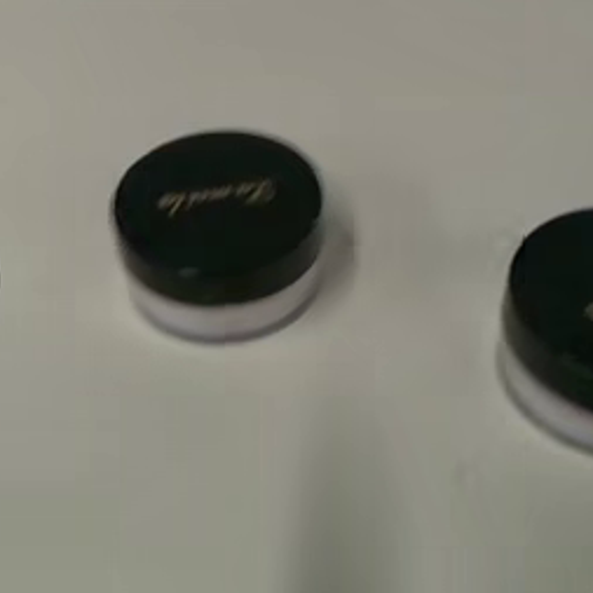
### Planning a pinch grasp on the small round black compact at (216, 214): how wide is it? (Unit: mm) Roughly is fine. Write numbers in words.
Forty-eight millimetres

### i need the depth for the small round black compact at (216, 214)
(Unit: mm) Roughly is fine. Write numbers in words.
Two hundred twenty-two millimetres

